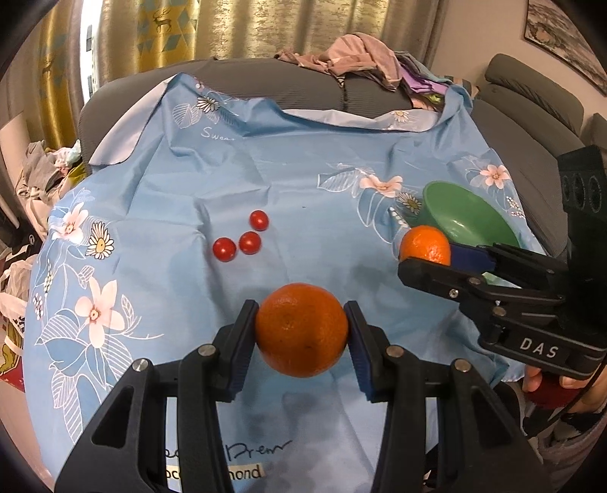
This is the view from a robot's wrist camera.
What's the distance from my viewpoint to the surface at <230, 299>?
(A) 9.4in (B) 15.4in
(A)
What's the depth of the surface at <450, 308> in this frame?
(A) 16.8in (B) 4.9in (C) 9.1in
(C)
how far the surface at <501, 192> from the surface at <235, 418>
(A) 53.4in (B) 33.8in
(B)
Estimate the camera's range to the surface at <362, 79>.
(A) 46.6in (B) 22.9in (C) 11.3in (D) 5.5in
(B)
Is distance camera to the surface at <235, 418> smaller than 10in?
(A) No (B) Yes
(B)
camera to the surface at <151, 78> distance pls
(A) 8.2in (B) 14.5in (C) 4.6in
(B)
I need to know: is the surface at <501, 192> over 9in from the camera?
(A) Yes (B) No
(A)
